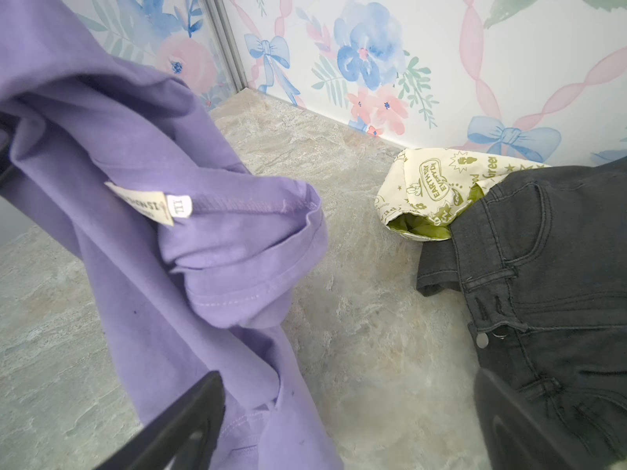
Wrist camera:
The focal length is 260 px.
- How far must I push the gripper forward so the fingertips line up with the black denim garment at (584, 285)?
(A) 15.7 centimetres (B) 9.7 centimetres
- (A)
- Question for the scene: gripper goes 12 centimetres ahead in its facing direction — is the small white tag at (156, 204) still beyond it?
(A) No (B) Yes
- (A)
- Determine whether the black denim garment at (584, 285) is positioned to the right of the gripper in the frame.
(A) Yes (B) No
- (A)
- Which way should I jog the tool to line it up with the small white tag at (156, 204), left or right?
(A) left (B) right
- (A)
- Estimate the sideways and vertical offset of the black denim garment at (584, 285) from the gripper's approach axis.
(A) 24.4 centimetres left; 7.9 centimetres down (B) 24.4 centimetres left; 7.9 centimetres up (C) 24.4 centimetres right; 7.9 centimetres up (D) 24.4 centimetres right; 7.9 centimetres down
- (D)
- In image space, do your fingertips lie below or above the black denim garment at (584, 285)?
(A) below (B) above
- (A)
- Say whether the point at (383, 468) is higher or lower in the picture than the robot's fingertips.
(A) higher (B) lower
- (B)
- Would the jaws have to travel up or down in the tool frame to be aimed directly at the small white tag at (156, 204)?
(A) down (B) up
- (B)
